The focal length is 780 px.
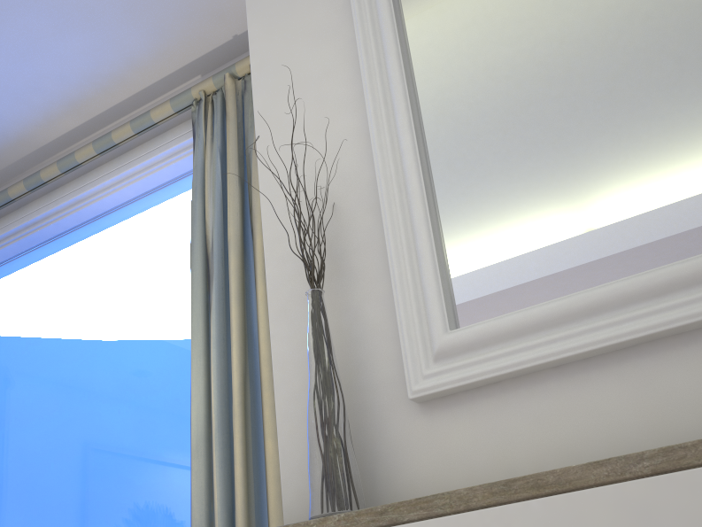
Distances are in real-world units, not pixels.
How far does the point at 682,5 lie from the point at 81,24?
1.50 meters

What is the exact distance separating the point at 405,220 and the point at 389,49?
32 cm

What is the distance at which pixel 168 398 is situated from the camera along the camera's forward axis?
6.61 ft

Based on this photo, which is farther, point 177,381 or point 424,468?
point 177,381

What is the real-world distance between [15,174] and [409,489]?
78.4 inches

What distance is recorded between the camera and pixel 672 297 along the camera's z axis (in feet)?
3.17

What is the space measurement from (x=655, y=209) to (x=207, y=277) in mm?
1139

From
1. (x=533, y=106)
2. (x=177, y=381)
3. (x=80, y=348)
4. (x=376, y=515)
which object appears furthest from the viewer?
(x=80, y=348)

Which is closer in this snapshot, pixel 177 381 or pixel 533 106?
pixel 533 106

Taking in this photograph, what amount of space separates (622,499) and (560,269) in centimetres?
33

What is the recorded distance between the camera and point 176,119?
2255 millimetres

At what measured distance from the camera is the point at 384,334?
119cm

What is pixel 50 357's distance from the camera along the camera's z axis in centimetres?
232

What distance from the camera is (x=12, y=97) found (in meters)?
2.25

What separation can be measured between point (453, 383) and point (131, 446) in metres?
1.23

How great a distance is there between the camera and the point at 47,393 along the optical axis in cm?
227

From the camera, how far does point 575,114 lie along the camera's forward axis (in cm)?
114

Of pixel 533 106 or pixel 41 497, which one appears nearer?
pixel 533 106

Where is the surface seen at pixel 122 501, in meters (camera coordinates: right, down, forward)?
(-0.59, 0.61, 1.97)

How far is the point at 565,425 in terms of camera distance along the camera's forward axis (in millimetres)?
1002

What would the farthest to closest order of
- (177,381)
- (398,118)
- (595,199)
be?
(177,381), (398,118), (595,199)

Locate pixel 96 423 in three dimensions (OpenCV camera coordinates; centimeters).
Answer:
(-70, 44, 212)

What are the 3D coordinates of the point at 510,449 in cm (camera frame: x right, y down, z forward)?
(21, 25, 103)
